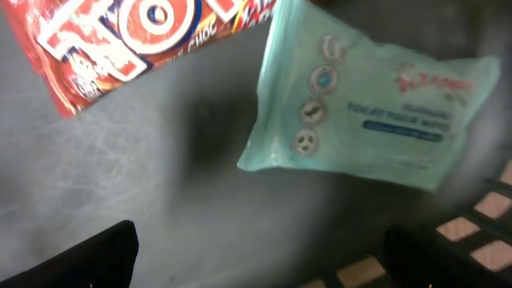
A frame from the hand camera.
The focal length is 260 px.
The pale green wipes pack at (372, 112) lies ahead of the gripper tips, along the gripper axis, by 51 mm.
Relative to the end effector, the pale green wipes pack at (372, 112) falls on the right.
Seen from the wrist camera, the pale green wipes pack at (372, 112) sits off the gripper axis vertically, at 30 mm up.
